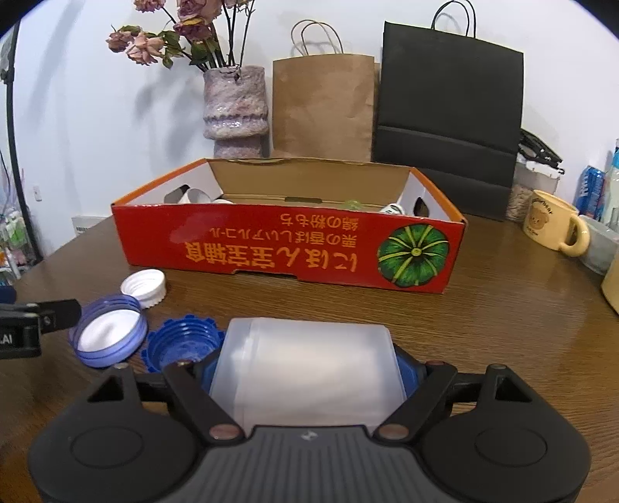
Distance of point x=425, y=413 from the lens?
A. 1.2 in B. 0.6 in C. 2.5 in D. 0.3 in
C
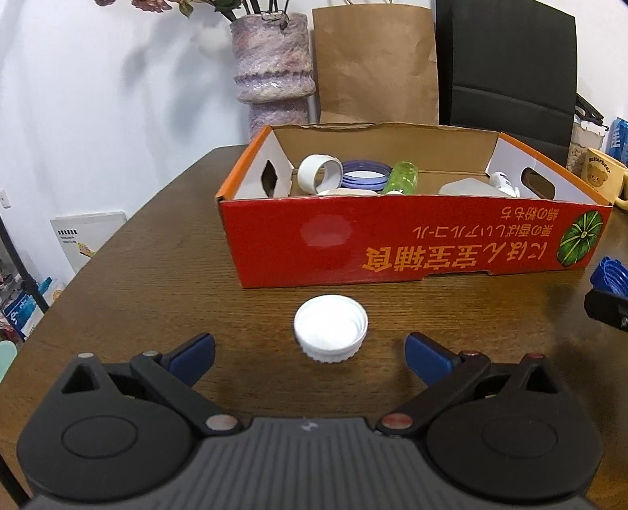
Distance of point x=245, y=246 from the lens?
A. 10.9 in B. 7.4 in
B
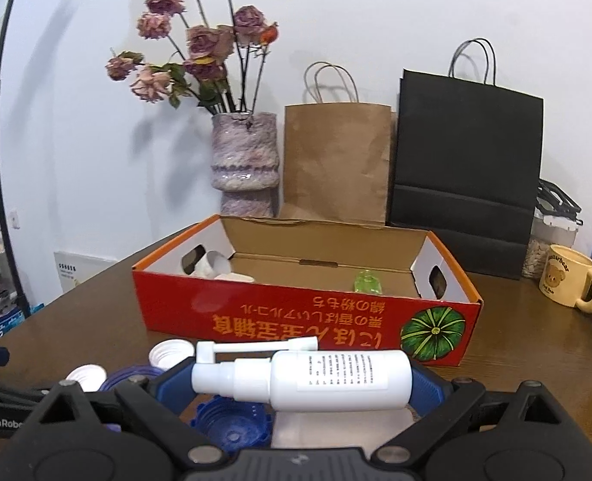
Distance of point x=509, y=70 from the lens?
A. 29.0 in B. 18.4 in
B
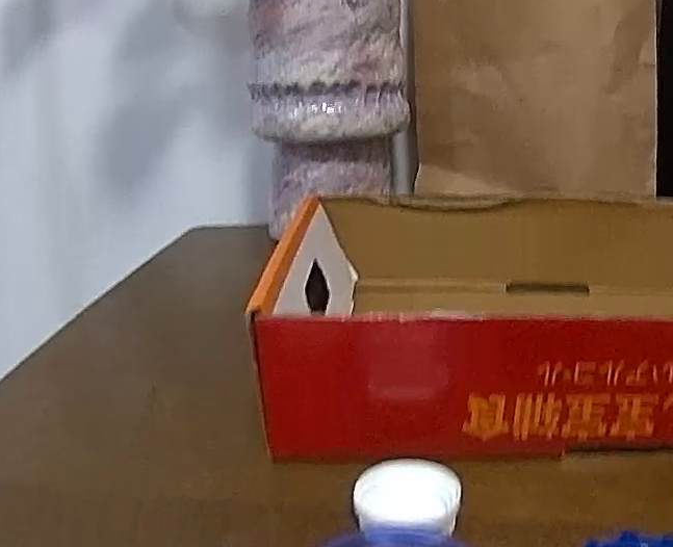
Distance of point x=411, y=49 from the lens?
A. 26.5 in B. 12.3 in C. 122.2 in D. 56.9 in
A
